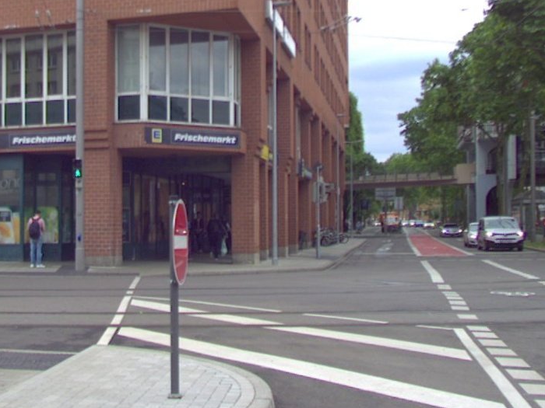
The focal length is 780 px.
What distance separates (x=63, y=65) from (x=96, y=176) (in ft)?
21.2

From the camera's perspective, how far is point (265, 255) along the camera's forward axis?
30.1m

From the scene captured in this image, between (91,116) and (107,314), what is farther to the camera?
(91,116)

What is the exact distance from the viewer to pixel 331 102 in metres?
56.5

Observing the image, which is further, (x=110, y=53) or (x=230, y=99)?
(x=230, y=99)

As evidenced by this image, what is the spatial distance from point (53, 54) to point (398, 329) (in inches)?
788

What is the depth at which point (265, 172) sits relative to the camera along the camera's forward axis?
99.1 feet

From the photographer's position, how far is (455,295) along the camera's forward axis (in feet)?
50.6

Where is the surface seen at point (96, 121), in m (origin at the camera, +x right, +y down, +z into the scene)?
(-5.29, -2.43, 22.88)

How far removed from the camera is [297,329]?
10240mm

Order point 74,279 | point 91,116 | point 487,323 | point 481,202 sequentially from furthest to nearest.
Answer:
point 481,202
point 91,116
point 74,279
point 487,323

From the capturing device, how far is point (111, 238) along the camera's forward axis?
75.9ft

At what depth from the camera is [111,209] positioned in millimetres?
23123

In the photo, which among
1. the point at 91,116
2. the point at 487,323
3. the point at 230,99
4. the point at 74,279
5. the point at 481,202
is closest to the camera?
the point at 487,323

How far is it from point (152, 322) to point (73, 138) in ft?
45.9

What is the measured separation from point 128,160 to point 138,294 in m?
12.0

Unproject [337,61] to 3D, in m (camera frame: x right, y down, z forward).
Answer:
(4.90, -11.01, 64.07)

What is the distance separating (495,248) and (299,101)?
41.7 feet

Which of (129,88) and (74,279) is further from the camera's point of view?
(129,88)

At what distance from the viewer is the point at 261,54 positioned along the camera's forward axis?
26.3m

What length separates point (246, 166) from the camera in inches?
1032

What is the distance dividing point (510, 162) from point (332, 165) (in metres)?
19.4

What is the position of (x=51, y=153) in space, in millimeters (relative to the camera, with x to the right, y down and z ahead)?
(-7018, -1591, 23972)
